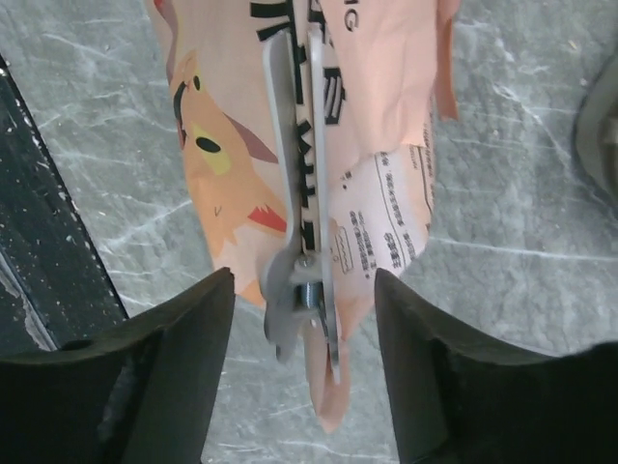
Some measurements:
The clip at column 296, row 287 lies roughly 5 millimeters from the fingertips.
